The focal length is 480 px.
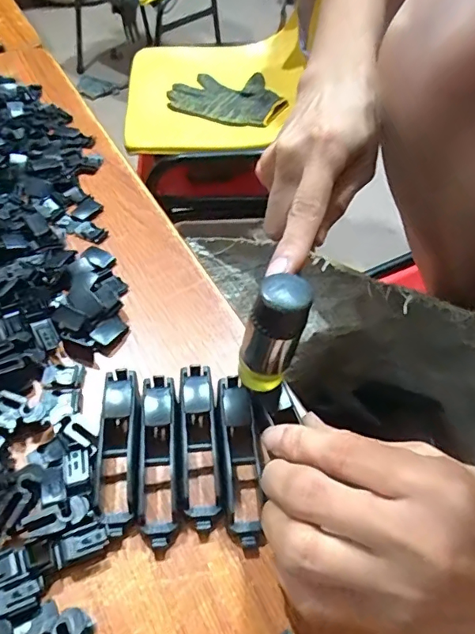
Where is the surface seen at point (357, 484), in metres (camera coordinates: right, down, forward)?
(0.043, 0.060, 0.174)

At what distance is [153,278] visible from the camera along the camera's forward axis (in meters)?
0.294

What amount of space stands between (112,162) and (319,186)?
7.60 inches

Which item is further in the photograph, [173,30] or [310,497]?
[173,30]

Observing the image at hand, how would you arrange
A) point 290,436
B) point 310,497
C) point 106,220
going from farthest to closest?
1. point 106,220
2. point 290,436
3. point 310,497

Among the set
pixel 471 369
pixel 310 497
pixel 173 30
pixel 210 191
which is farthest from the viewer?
pixel 173 30

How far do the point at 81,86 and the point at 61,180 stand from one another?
5.053ft

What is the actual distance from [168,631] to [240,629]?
0.027 m

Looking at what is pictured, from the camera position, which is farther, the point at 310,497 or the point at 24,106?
the point at 24,106

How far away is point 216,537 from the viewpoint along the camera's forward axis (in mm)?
206

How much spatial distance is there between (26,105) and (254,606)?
39.6 cm

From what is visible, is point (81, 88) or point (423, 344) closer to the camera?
point (423, 344)

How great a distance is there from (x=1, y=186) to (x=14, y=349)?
5.75 inches

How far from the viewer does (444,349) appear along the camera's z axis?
14.80 inches

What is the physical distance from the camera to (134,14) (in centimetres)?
155.3

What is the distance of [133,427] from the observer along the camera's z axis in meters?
0.216

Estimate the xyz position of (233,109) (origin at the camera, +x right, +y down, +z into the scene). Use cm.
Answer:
(-0.7, -35.9, 83.2)

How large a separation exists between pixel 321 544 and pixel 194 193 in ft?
2.321

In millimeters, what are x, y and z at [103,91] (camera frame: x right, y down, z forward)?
(-478, -803, 1706)

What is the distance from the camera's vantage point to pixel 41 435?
23.0 centimetres

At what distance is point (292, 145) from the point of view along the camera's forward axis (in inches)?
9.98

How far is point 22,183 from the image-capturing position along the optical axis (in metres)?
0.335

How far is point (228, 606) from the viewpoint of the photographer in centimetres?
19.1
